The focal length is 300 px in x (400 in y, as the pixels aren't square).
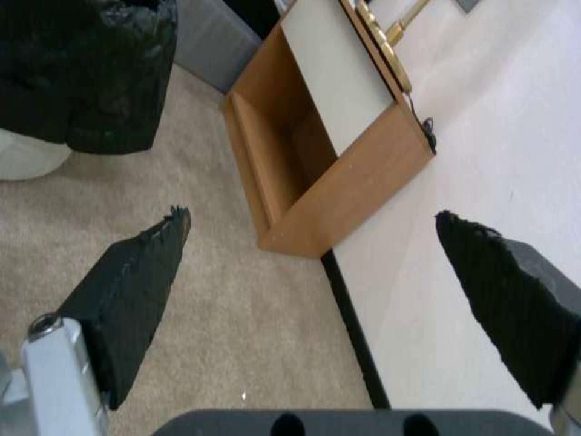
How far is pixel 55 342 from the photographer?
0.062 m

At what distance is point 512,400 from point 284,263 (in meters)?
0.601

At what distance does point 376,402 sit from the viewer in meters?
0.873

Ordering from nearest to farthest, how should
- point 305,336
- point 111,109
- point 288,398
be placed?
point 111,109
point 288,398
point 305,336

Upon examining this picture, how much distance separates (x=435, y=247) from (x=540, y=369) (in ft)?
2.693

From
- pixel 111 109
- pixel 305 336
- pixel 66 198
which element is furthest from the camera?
pixel 305 336

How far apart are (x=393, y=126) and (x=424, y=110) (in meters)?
0.300

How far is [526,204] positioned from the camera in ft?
2.319

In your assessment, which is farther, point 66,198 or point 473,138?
point 473,138

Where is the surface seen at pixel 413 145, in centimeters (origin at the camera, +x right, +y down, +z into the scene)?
(30.8, -14.0, 74.3)

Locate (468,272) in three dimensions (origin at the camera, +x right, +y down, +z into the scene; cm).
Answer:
(6.3, 1.4, 10.5)

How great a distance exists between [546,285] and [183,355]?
0.503 metres

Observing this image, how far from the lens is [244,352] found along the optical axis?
1.942 ft

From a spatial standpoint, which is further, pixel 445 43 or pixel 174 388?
pixel 445 43

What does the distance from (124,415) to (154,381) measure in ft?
0.172

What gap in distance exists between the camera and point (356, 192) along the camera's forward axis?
79.6 cm

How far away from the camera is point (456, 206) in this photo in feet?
2.642

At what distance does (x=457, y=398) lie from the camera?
0.754 metres

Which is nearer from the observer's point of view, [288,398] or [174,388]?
[174,388]

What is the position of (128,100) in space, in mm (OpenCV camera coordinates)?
(-209, -116, 380)

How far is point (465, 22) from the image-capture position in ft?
2.733

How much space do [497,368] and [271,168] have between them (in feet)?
2.309

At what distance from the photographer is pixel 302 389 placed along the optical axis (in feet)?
2.207
